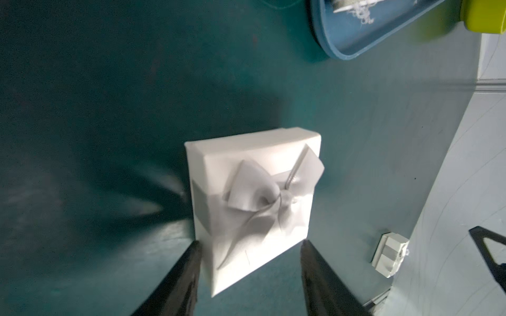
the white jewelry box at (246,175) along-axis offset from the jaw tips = 1.1 centimetres
